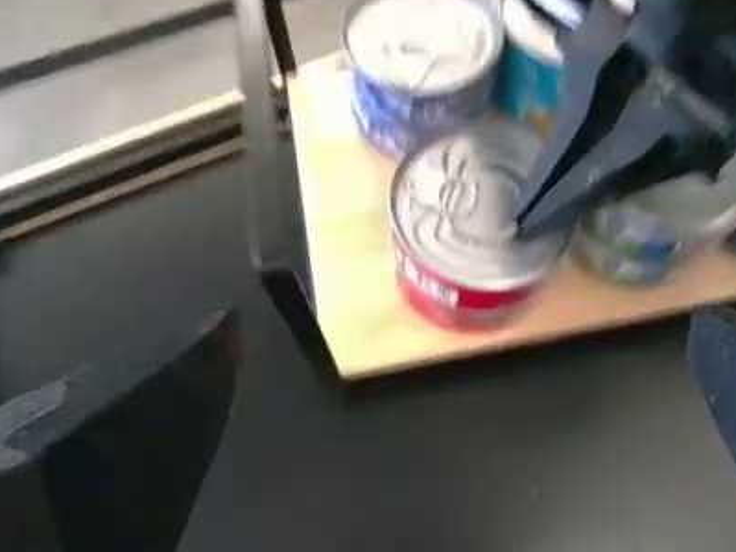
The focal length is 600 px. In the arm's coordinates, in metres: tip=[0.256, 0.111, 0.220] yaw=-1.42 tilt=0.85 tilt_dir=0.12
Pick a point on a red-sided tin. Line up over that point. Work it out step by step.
Red-sided tin: at (469, 233)
Spot straight below the gripper: (422, 473)
Error right in the picture ≈ 0.017 m
Error up in the picture ≈ 0.086 m
Picture right, in the arm's axes = (cos(yaw), sin(yaw)) = (cos(-1.42), sin(-1.42)) = (0.150, -0.989)
Picture up, in the arm's axes = (-sin(yaw), cos(yaw)) = (0.989, 0.150)
Move = error right × picture right + error up × picture up = 0.017 × (0.150, -0.989) + 0.086 × (0.989, 0.150) = (0.088, -0.004) m
Target = tip + move = (0.256, 0.111) + (0.088, -0.004) = (0.344, 0.107) m
Length of the move = √(0.088² + (-0.004)²) = 0.088 m
Lined up already (within 0.02 m)? 0.088 ≥ 0.02, so no
